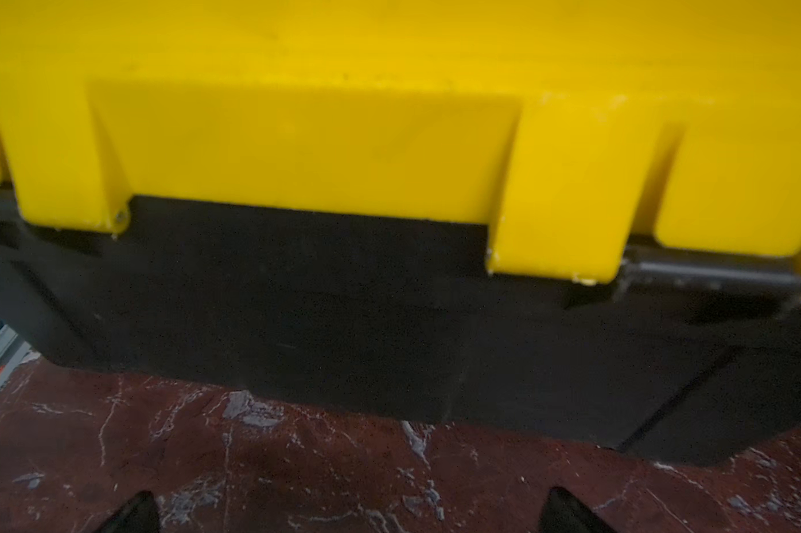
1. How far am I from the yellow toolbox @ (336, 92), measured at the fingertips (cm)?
8.7
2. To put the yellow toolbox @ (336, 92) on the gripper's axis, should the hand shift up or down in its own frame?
up
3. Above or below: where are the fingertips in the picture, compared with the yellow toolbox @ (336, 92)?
below
